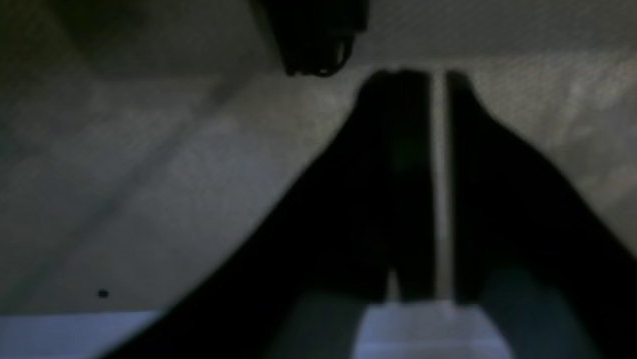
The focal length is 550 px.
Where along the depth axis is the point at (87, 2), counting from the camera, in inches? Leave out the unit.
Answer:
27.7
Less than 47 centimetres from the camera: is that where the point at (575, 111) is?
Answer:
No.
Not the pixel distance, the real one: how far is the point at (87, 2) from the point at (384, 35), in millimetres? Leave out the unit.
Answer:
350
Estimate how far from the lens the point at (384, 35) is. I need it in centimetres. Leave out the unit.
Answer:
67.5
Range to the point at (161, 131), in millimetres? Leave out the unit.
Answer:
847
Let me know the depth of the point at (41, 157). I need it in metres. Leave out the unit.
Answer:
0.921
